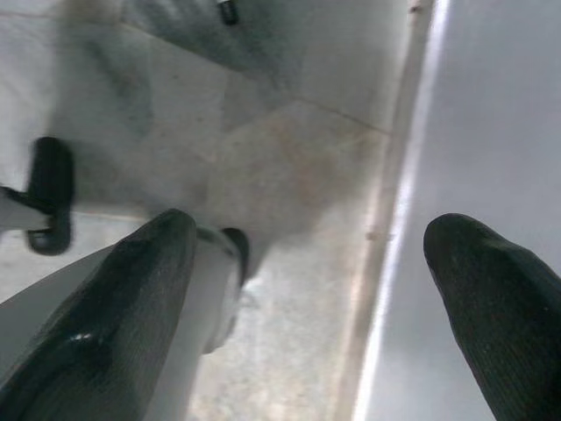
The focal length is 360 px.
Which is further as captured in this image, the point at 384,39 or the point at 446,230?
the point at 384,39

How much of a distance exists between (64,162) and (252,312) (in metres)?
0.41

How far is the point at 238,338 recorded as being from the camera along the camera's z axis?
2.062 ft

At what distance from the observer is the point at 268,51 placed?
0.61 metres

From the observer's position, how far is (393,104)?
2.020 ft

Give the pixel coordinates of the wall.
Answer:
(491, 132)

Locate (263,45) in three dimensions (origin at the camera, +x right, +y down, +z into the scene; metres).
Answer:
(-0.026, -0.279, 0.605)

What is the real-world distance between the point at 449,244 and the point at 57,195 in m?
0.65

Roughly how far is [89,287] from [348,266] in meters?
0.59

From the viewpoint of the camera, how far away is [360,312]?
61.4 centimetres

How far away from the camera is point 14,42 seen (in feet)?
1.96

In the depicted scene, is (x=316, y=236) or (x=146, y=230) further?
(x=316, y=236)

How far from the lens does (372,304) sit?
1.883 feet

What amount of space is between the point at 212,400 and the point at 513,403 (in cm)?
66.7

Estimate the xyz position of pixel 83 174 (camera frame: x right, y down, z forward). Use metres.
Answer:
(-0.337, -0.057, 0.612)

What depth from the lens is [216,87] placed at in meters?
0.61

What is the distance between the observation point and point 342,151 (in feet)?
2.02
